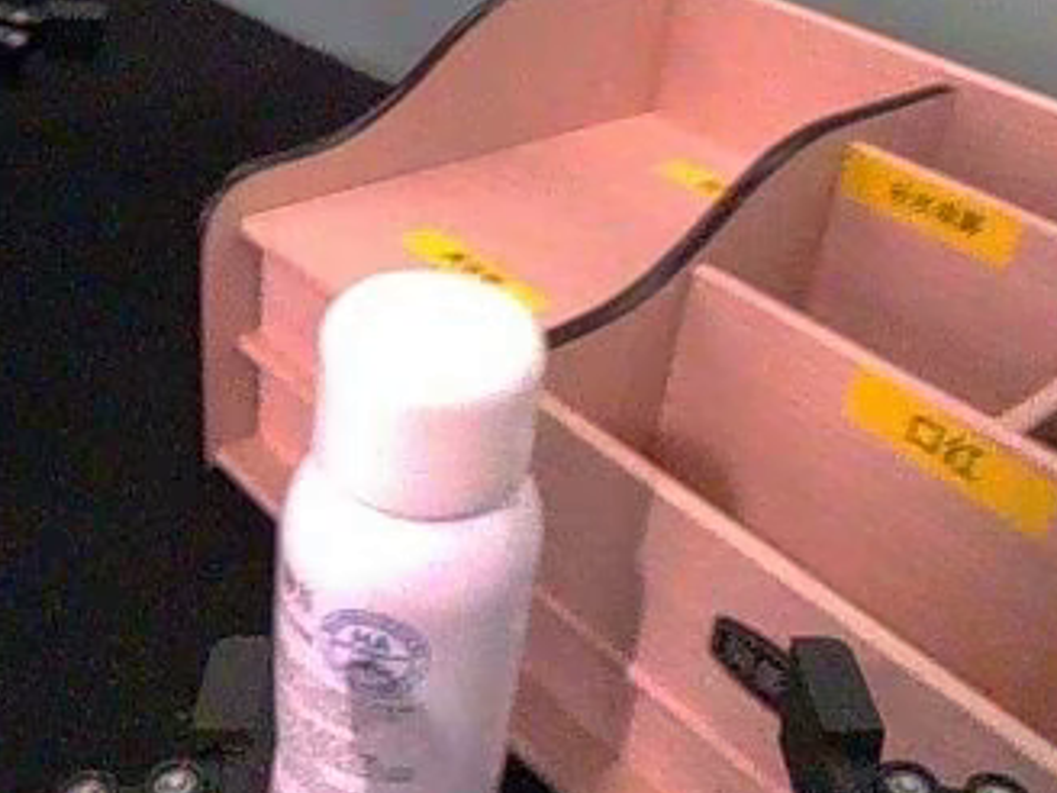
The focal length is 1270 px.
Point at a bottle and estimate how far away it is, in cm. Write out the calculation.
Pixel: (410, 530)
Opposite edges: (273, 614), (524, 634)
Size in pixels = √((524 - 273)² + (634 - 614)²) = 252 px
True size ≈ 4.2 cm
Depth = focal length × true size / size in pixels = 1270 × 4.2 / 252 = 21.2 cm
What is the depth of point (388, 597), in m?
0.20
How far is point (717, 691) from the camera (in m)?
0.26
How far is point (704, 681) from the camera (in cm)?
25.9
